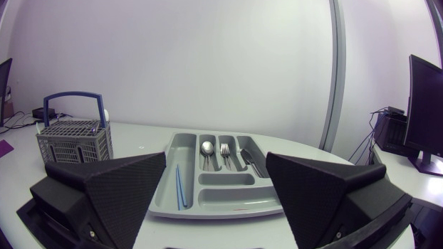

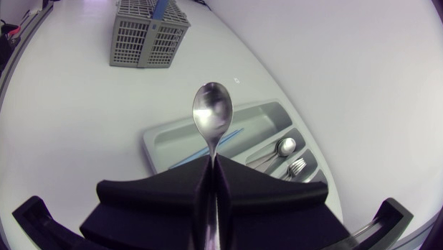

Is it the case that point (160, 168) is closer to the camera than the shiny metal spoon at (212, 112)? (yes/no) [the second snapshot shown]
No
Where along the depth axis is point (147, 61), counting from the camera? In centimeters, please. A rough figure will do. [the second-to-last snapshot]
70 centimeters
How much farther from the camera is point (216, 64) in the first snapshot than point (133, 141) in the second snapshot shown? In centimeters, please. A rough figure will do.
51 centimeters
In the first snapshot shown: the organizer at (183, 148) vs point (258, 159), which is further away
The organizer at (183, 148)
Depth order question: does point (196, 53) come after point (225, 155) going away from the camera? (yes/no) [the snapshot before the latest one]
Yes
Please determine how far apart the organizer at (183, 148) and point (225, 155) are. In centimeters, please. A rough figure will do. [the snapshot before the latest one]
15 centimeters
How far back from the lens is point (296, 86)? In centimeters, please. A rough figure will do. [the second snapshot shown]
61 centimeters
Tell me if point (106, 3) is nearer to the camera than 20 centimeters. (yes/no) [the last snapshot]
No
